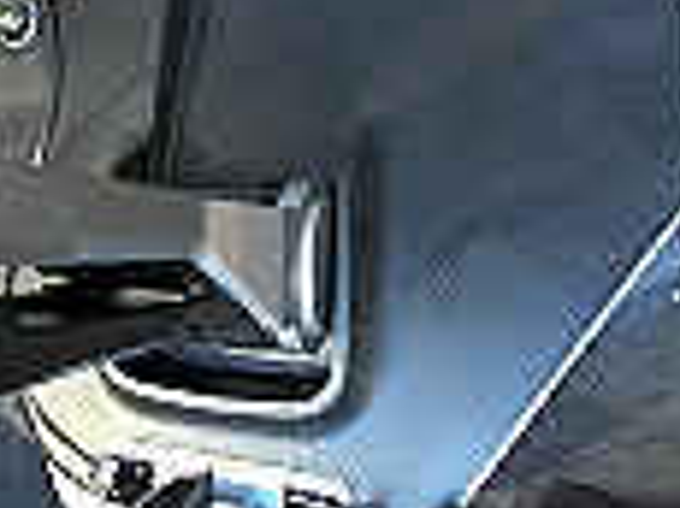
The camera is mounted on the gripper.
Any idea how far point 665,73 is from point 535,239?
A. 14.5 cm
B. 8.2 cm
A
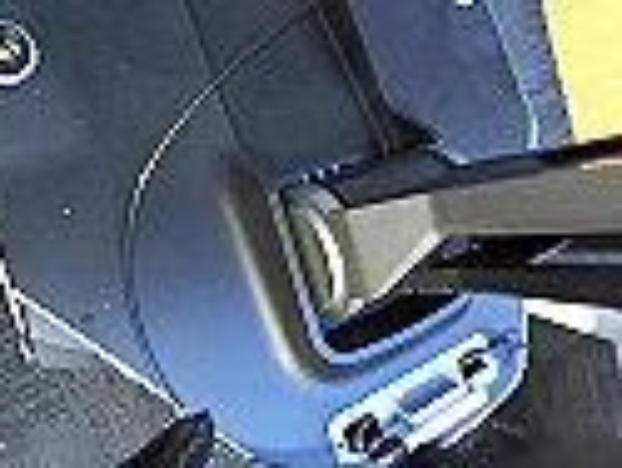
Any idea how far point 554,87 is from point 350,161?
A. 91.7 cm
B. 42.8 cm
C. 62.7 cm
D. 134.1 cm
A
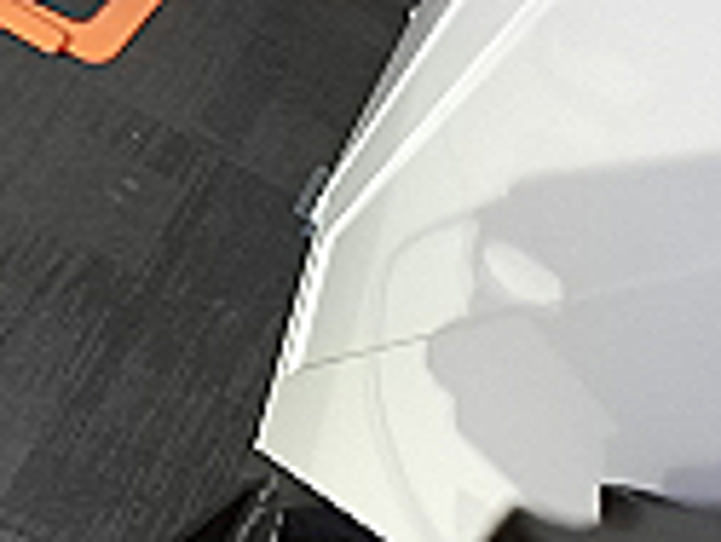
Any idea how far point 72,475 is from point 141,366?
A. 8.0 cm
B. 3.7 cm
C. 17.6 cm
D. 1.7 cm
C
